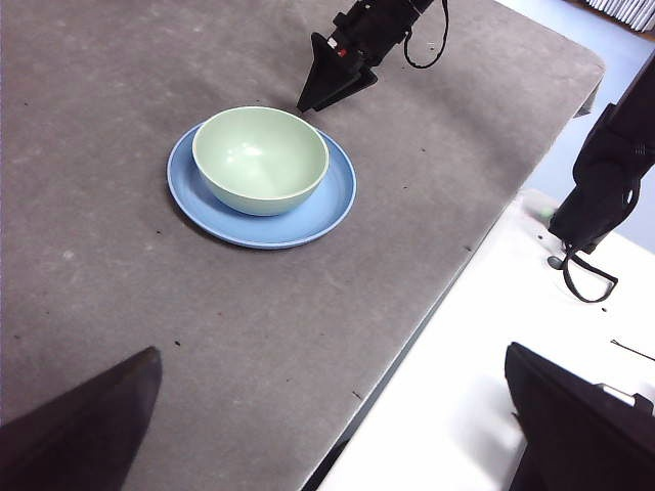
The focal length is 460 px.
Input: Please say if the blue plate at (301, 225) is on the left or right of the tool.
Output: left
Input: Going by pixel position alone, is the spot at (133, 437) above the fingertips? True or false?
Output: false
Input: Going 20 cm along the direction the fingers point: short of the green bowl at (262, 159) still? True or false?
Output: true
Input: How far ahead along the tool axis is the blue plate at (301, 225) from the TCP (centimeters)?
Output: 35.8 cm
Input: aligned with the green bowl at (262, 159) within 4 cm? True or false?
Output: false
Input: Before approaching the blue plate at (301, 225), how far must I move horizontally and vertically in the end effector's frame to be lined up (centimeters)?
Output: left by 3.7 cm / down by 7.9 cm
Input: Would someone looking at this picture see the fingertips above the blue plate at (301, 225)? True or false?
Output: false
